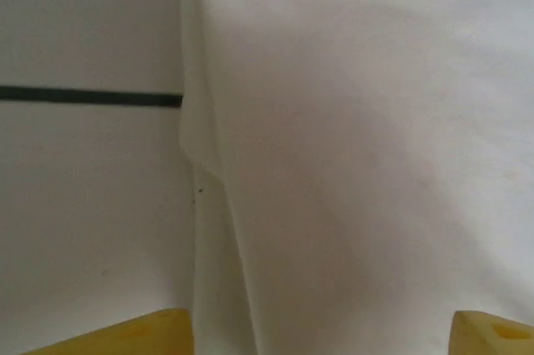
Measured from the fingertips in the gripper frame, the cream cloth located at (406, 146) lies 1.2 inches right, 0.3 inches up and 3.2 inches forward.
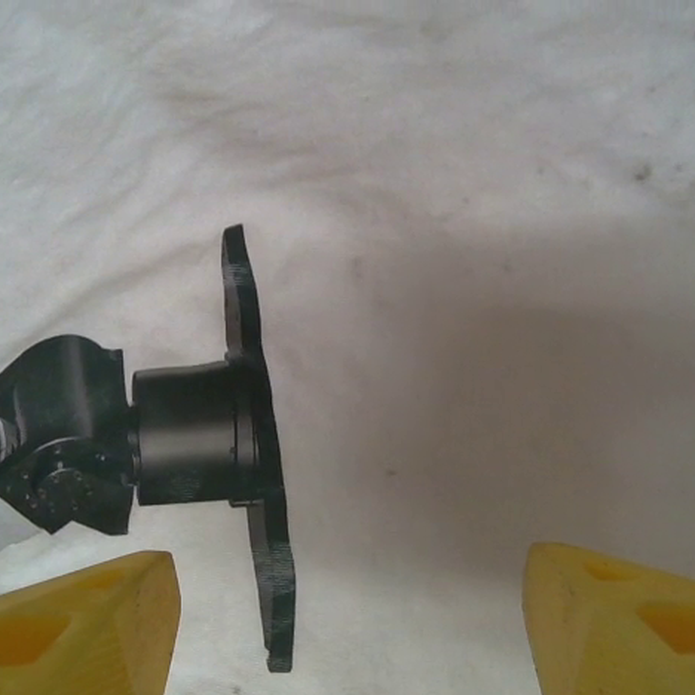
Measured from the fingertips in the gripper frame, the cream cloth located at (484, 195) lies 1.5 inches right, 1.7 inches up and 3.6 inches forward.
